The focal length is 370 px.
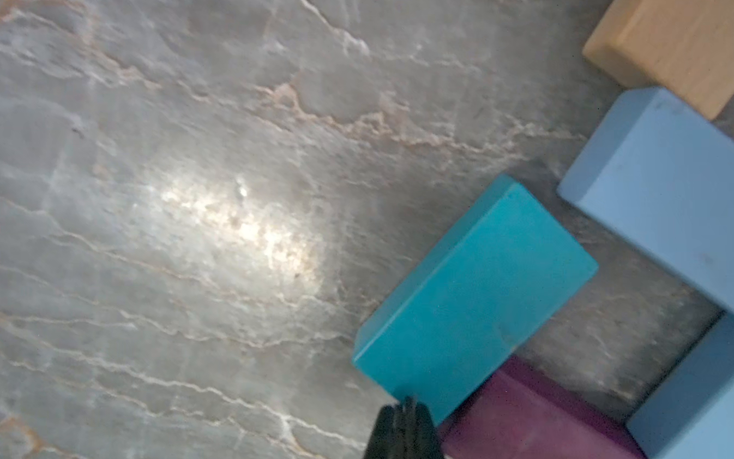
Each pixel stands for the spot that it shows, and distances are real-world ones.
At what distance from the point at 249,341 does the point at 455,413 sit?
64 mm

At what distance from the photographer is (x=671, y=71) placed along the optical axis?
0.236 ft

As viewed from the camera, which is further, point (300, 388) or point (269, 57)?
point (300, 388)

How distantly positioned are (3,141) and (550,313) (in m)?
0.15

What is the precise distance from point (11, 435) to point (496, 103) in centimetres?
18.0

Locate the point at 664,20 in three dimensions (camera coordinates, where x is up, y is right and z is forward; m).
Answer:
(0.040, 0.061, 0.070)

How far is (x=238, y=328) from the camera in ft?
0.37

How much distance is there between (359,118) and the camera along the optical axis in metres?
0.09

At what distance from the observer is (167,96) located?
98mm

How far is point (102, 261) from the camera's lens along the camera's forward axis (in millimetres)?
112

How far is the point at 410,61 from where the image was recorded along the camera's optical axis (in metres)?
0.09

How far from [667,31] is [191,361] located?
14.6 centimetres

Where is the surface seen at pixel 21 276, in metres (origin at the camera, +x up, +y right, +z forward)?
(-0.012, -0.099, 0.115)

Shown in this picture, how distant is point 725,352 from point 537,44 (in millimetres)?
93

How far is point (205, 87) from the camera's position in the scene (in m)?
0.10

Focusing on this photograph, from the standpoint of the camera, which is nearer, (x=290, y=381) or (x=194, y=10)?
(x=194, y=10)

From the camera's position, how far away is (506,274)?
86 mm

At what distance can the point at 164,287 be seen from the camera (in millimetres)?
112

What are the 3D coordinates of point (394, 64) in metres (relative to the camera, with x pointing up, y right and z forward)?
(0.038, 0.007, 0.090)

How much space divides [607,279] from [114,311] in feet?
0.47

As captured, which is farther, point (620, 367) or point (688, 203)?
point (620, 367)
